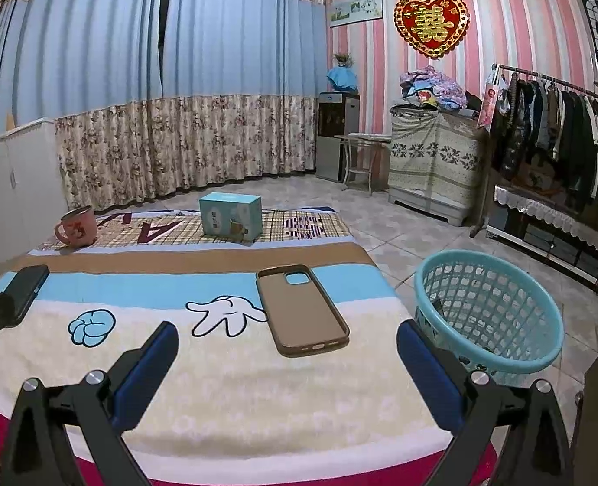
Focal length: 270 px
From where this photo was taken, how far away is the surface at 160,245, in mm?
Looks like 437 mm.

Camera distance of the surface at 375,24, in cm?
213.5 cm from the camera.

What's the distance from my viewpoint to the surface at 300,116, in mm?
Close to 2869 mm.

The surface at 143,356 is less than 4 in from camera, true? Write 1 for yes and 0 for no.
1

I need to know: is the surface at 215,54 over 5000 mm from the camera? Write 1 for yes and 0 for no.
0

